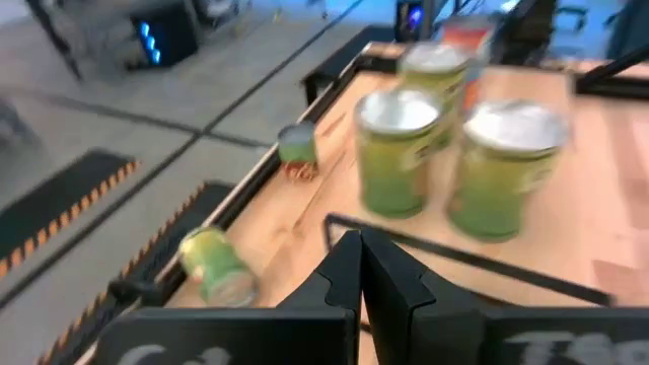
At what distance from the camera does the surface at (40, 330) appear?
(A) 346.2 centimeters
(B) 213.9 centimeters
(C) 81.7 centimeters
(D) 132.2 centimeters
D
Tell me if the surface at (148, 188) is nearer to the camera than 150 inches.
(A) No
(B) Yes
B
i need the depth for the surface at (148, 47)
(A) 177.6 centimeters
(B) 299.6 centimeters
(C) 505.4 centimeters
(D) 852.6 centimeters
B
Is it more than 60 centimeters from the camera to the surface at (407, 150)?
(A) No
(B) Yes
A
